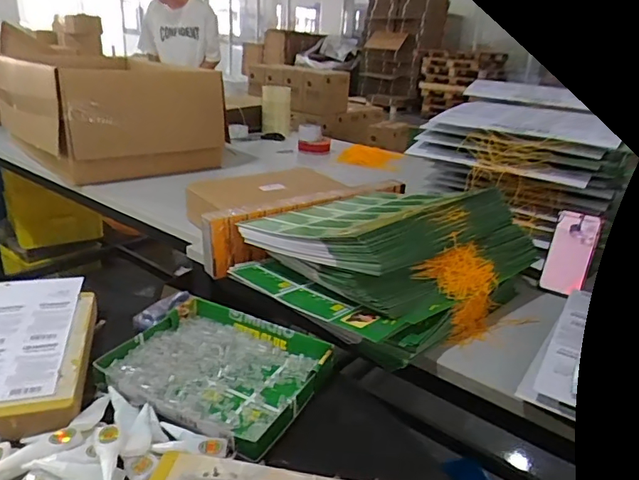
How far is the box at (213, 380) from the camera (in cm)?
68.5
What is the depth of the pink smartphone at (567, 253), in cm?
94.6
